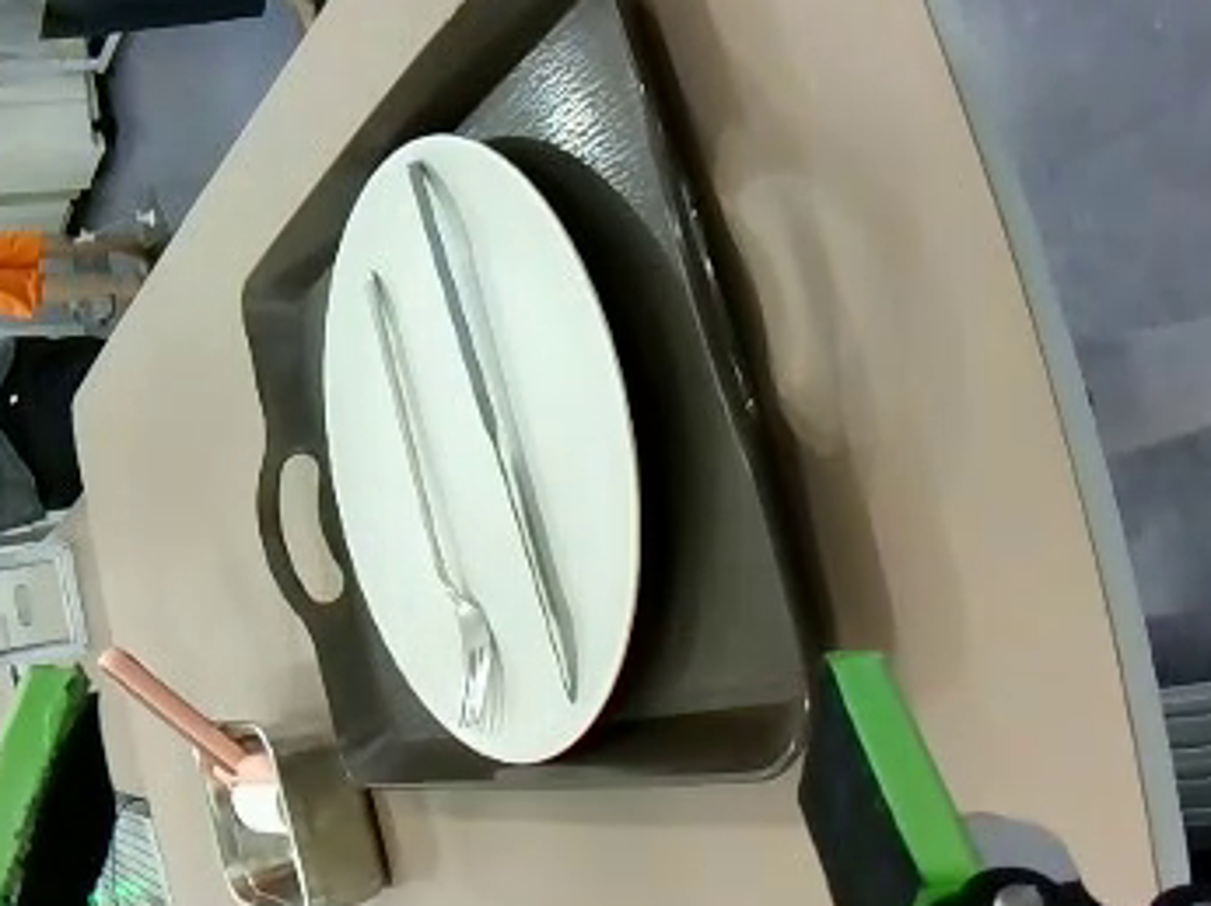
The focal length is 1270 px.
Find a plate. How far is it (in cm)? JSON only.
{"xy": [481, 446], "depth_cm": 51.7}
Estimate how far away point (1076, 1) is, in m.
1.145
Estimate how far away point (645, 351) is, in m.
0.431
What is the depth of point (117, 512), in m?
1.209
